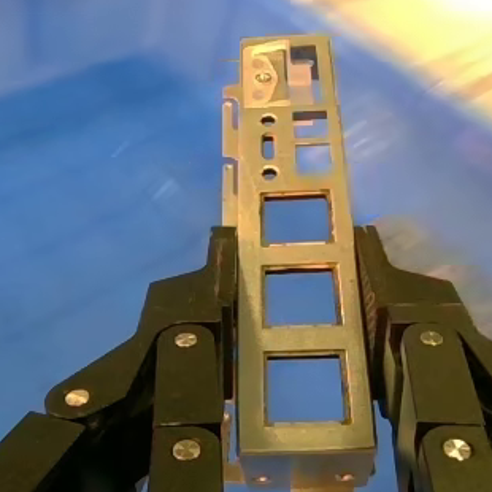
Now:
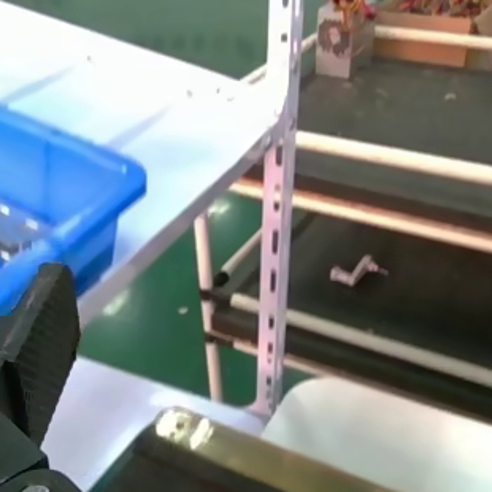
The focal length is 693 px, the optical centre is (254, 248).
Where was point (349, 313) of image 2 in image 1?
out of view
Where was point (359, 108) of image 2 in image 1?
out of view
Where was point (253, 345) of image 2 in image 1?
out of view
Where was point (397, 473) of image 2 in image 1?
out of view
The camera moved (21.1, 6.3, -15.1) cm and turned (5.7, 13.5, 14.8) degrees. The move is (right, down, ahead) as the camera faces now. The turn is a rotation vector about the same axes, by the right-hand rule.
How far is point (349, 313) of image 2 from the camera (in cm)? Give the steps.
Match in image 1: out of view, so can't triangulate
Estimated depth ≈ 145.6 cm
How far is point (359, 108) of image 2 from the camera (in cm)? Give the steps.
Match in image 1: out of view, so can't triangulate
Estimated depth ≈ 144.0 cm
